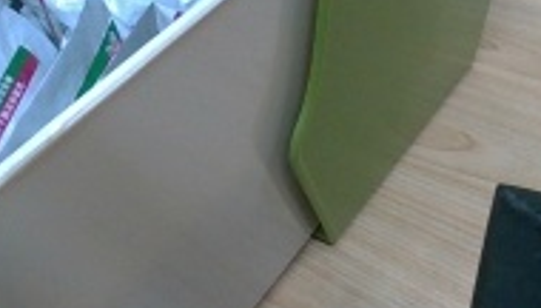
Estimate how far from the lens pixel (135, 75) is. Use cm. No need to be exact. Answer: 8cm.
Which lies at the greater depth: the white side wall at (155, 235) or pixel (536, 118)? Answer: Pixel (536, 118) is the more distant one.
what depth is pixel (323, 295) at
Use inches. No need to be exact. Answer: Approximately 8in.
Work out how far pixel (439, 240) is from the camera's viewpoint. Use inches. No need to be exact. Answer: I'd say 8in.
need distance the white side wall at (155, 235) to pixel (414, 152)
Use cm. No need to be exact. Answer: Just about 16cm.
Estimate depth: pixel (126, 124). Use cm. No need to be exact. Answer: About 9cm from the camera.
